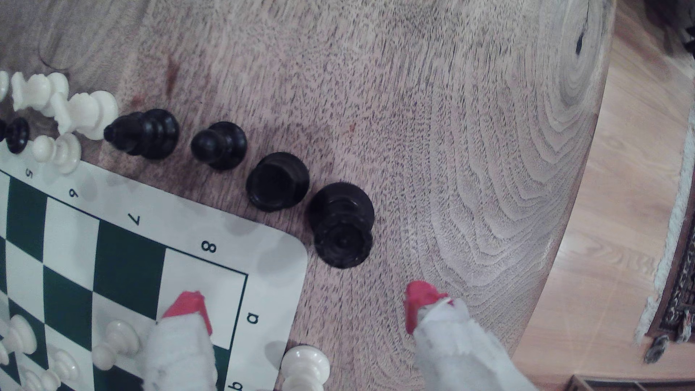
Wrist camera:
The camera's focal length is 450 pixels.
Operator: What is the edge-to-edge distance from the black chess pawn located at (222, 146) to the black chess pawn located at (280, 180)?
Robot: approx. 1.0 centimetres
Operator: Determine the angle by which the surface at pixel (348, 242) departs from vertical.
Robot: approx. 85 deg
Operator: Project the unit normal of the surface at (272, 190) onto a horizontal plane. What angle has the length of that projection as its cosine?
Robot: approx. 86 deg
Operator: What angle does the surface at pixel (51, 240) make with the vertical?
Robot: approx. 89 deg
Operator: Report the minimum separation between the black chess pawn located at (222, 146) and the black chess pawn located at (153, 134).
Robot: approx. 1.5 centimetres
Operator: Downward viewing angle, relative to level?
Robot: approx. 82 deg
